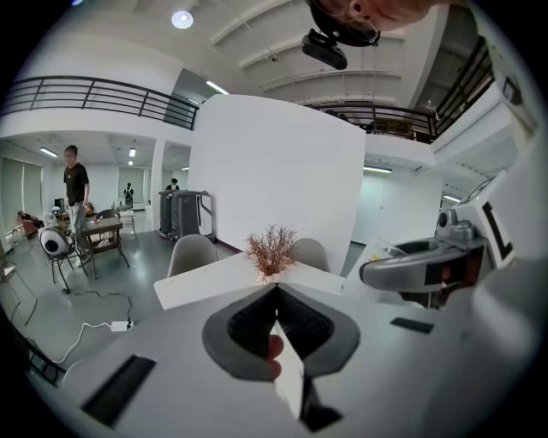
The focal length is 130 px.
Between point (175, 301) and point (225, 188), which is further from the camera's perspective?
point (225, 188)

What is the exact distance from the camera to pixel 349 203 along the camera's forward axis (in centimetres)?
128.5

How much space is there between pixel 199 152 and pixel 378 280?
376.7cm

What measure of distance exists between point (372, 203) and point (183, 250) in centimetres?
430.5

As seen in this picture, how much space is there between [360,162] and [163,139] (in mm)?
4190

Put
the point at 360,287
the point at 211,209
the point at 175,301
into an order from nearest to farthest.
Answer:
the point at 360,287 < the point at 175,301 < the point at 211,209

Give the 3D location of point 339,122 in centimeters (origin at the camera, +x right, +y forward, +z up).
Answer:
(77.0, 121.5, 112.8)

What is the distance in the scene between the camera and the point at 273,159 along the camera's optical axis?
171.8 cm

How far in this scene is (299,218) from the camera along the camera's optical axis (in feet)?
5.296

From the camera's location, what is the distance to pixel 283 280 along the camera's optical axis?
58.3 centimetres

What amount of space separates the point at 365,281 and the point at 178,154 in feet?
17.081

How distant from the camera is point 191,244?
32.03 inches

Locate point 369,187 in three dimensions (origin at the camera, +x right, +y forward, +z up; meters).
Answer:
(2.779, 3.206, 0.894)

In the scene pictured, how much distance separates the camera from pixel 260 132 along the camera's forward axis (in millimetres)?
1784

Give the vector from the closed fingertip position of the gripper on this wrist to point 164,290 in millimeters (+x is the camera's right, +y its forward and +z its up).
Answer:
(-420, 253, -220)

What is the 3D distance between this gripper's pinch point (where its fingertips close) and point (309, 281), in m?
0.570

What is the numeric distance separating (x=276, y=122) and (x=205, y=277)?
6.667 feet

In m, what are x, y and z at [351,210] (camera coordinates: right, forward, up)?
(0.847, 1.285, 0.092)

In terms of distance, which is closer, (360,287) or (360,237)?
(360,287)

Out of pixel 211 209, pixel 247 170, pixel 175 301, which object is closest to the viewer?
pixel 175 301

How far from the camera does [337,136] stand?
125.2 centimetres

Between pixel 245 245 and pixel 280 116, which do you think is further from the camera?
pixel 245 245

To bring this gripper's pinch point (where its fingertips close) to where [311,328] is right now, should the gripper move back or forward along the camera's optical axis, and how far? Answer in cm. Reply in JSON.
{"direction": "back", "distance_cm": 5.0}

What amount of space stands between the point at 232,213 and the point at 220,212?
1.204 ft

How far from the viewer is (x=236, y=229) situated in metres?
2.249

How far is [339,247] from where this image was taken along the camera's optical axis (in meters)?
1.388

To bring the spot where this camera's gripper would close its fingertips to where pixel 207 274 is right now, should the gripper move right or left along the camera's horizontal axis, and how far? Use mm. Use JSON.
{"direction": "left", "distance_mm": 314}
